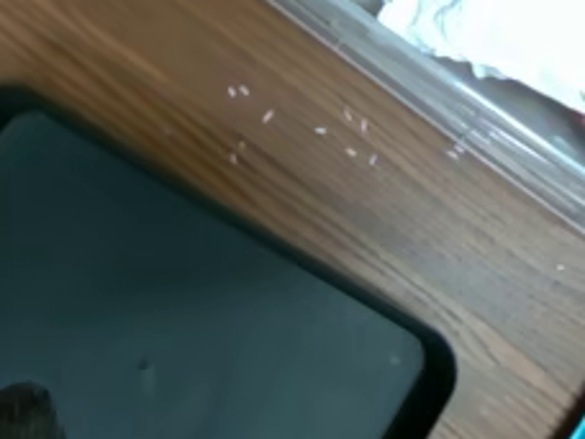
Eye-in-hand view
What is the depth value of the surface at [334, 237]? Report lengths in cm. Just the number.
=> 45.5
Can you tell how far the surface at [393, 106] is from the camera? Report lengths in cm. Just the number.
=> 45.3
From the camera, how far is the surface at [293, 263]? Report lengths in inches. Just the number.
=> 17.8
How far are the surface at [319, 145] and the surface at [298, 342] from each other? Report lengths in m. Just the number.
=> 0.104
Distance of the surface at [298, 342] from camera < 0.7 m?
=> Yes.
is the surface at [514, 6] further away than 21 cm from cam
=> Yes.
